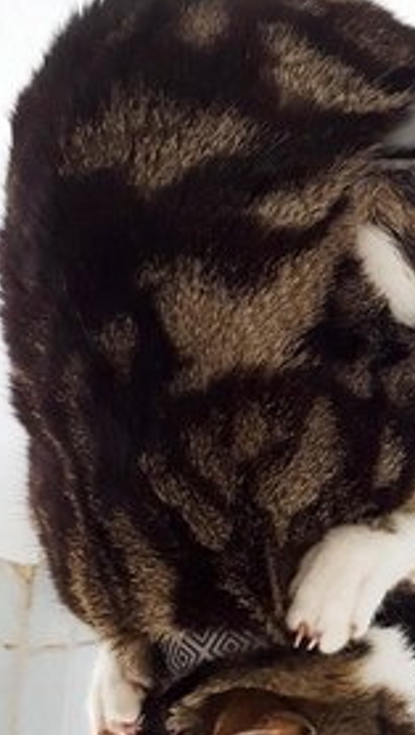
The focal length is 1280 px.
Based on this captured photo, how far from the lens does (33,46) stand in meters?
0.90

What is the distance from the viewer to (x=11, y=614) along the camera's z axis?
1.76 meters

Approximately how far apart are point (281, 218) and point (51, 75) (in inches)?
6.3

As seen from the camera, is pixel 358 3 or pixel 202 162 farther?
pixel 358 3

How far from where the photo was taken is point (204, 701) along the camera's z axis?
0.63 meters

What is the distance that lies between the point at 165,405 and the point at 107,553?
8 cm

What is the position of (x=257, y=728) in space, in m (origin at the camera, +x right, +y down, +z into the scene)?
(0.02, 0.16, 0.55)

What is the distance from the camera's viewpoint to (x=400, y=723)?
0.68 meters

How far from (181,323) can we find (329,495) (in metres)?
0.10

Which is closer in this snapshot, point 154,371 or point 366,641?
point 154,371

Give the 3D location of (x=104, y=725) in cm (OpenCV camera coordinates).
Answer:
(-5, 19, 67)

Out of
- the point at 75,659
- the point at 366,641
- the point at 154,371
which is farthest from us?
the point at 75,659

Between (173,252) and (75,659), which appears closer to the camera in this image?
(173,252)

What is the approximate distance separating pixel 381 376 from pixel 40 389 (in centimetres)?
16

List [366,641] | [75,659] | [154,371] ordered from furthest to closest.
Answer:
1. [75,659]
2. [366,641]
3. [154,371]

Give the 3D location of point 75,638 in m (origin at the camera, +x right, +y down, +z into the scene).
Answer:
(-0.17, 0.35, 1.69)

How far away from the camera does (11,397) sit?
0.65 metres

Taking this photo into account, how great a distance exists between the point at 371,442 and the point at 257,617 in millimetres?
98

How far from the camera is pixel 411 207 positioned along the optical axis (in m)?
0.64

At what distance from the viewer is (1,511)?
1.60 metres

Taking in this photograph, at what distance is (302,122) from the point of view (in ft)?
1.91

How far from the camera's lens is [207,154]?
1.89 feet

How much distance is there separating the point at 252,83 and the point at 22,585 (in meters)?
1.30
